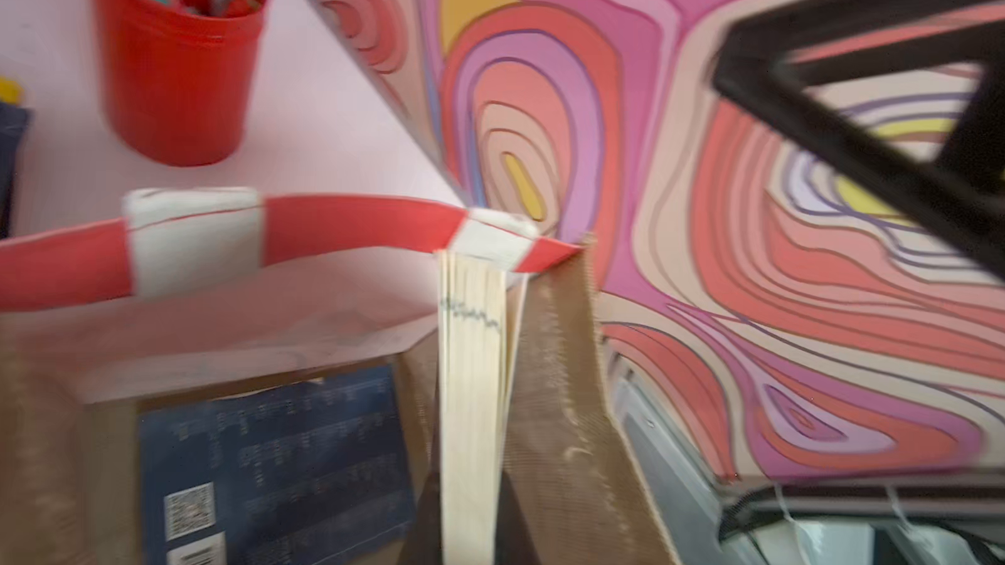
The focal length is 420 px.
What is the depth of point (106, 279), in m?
0.128
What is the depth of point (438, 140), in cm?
59.2
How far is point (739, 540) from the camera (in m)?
0.583
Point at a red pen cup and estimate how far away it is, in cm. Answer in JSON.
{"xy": [179, 61], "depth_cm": 27.9}
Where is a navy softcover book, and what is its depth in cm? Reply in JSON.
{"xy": [275, 476], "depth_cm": 31.6}
